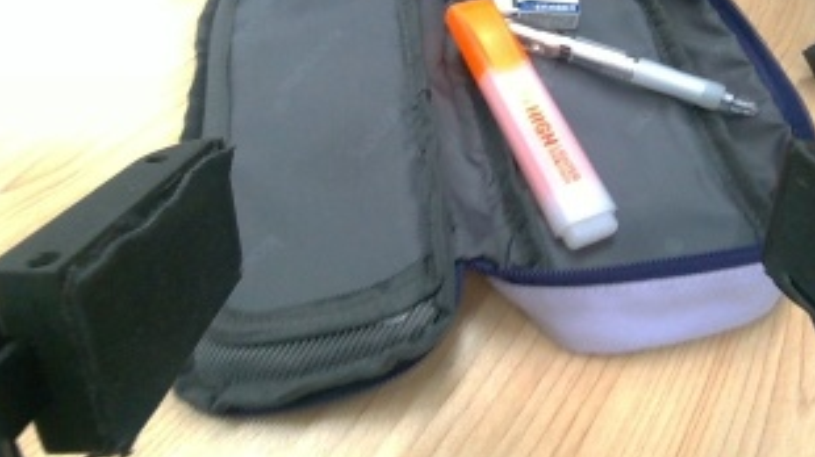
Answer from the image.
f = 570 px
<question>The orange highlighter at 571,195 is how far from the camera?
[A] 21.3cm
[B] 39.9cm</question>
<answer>[A] 21.3cm</answer>
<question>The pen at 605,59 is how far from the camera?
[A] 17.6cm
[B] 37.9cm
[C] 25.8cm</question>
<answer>[C] 25.8cm</answer>
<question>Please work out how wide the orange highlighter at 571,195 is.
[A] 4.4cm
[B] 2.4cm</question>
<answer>[B] 2.4cm</answer>
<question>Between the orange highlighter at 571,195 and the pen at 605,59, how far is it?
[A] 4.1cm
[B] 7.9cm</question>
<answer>[B] 7.9cm</answer>
